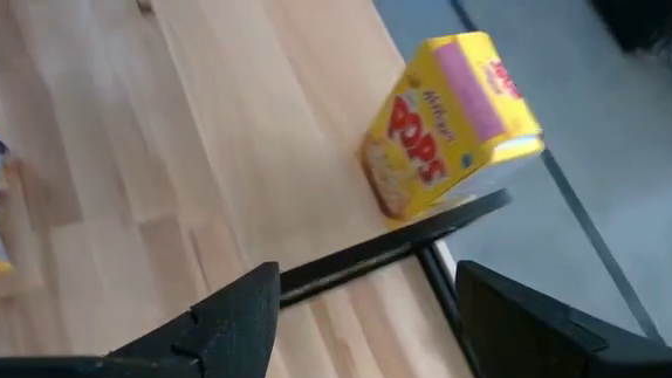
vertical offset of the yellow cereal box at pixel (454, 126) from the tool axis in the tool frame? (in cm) 2.8 centimeters up
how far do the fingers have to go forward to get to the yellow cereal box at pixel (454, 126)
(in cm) approx. 10.1 centimeters
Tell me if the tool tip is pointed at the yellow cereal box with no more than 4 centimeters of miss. no
